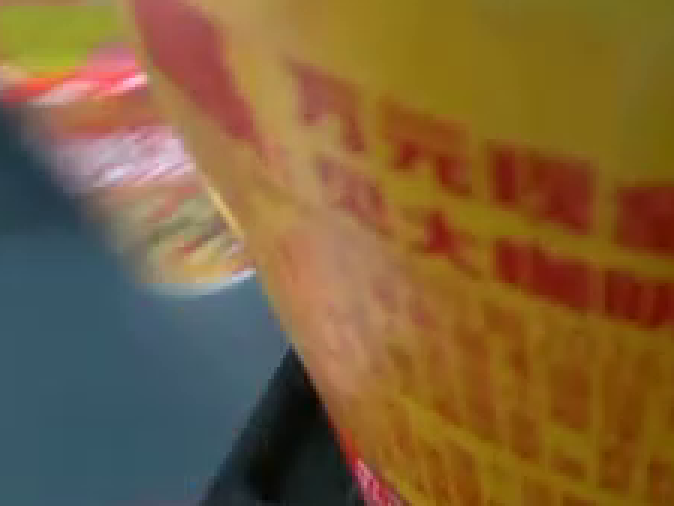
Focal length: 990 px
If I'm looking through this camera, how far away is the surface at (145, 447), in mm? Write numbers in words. Three hundred forty-six millimetres
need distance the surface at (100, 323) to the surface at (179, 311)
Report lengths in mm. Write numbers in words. Twenty-eight millimetres
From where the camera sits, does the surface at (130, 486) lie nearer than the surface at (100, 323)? Yes
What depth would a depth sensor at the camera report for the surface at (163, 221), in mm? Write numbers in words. Three hundred fifty-eight millimetres
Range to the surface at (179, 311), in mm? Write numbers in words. Three hundred eighty-five millimetres
